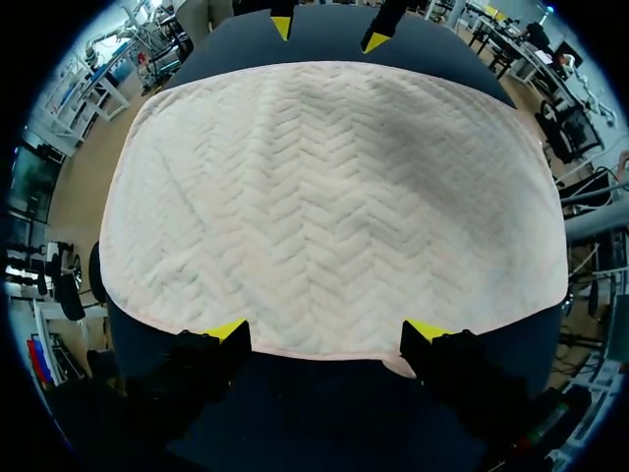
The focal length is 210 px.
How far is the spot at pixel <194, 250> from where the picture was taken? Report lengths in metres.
0.159 m
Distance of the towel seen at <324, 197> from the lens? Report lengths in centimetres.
16.8 cm
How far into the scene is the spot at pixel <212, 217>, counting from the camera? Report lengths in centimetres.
16.4 cm
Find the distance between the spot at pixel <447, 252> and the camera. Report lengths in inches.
6.4 in
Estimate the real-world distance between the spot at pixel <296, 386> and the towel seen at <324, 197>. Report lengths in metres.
0.162 m
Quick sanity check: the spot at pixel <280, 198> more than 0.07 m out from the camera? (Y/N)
Y
